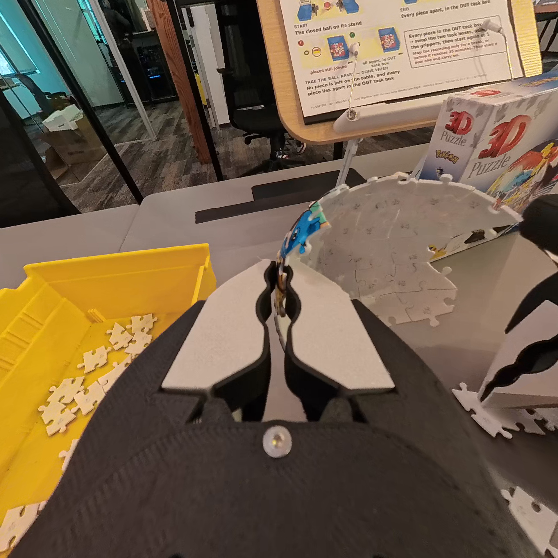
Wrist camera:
**Question:** I need the actual distance from the point at 131,102 to the point at 156,320, not the on-screen one.
**Answer:** Approximately 6601 mm

**Question:** Quick one: depth of the point at 156,320?
**Answer:** Approximately 318 mm

**Question:** Please determine how far apart the point at 171,203 and the point at 464,299 are.
**Answer:** Approximately 588 mm

**Question:** Distance from camera to the point at 464,299: does it exceed 200 mm?
**Answer:** Yep

**Question:** Check if the point at 171,203 is closer to camera than the point at 131,102.
**Answer:** Yep

**Question:** Camera distance of the point at 187,326?
**Answer:** Approximately 82 mm

**Question:** Could you estimate how far the point at 38,18 is from the camera?
**Answer:** Approximately 1010 mm

